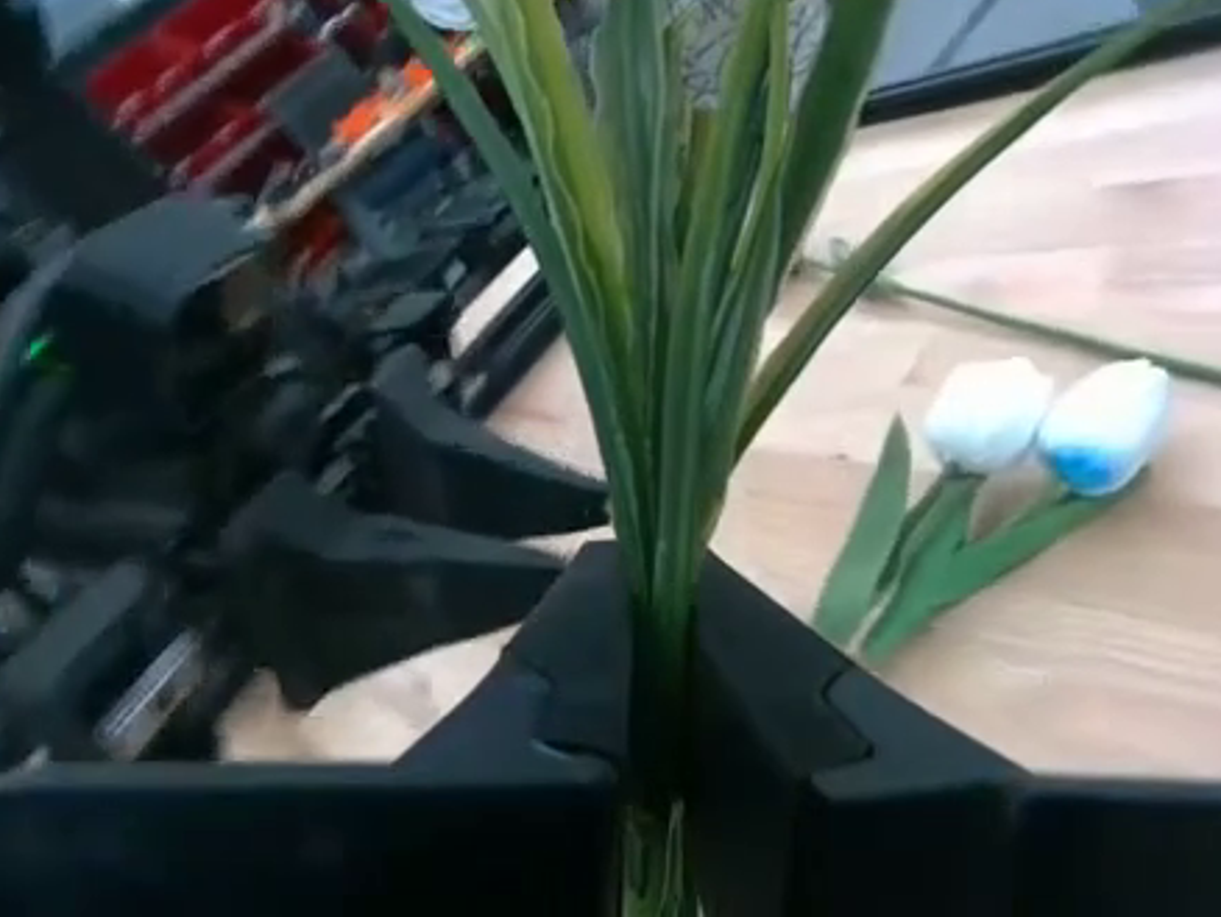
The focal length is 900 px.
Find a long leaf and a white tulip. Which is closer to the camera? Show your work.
Long leaf: pixel (854, 581), depth ≈ 32.5 cm
White tulip: pixel (1102, 430), depth ≈ 29.1 cm
Compare the depths: 29.1 < 32.5
Answer: white tulip
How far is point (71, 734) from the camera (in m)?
0.166
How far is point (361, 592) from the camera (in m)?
0.214
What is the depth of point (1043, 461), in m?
0.308
